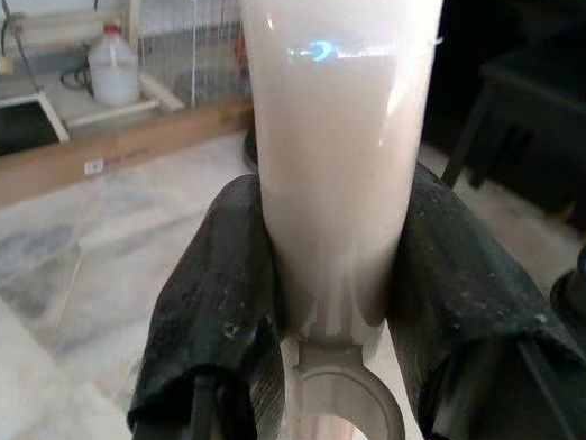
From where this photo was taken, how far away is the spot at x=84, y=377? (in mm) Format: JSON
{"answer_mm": 794}

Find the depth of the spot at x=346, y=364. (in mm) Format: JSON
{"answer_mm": 77}

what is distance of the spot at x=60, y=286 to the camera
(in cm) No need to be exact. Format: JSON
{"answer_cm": 90}

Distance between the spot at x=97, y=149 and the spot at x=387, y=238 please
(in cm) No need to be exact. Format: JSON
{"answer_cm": 117}

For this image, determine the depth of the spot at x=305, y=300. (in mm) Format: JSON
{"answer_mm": 73}

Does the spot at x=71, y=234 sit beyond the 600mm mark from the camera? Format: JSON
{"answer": true}

